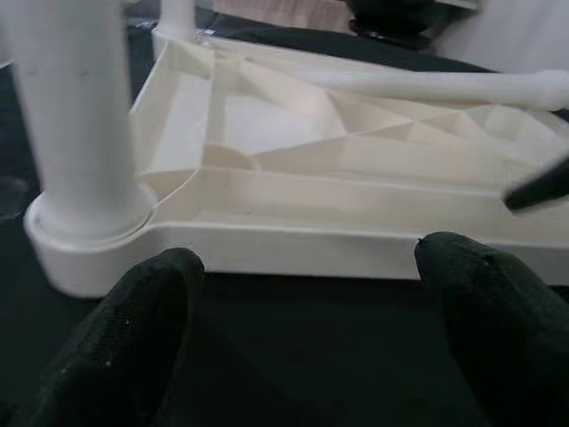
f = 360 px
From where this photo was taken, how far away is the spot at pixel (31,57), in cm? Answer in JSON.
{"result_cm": 11}
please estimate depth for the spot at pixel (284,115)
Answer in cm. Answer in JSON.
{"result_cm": 36}
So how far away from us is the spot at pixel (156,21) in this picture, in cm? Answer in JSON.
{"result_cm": 52}
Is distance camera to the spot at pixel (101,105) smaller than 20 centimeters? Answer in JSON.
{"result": true}
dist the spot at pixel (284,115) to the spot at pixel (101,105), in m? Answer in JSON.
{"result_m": 0.25}
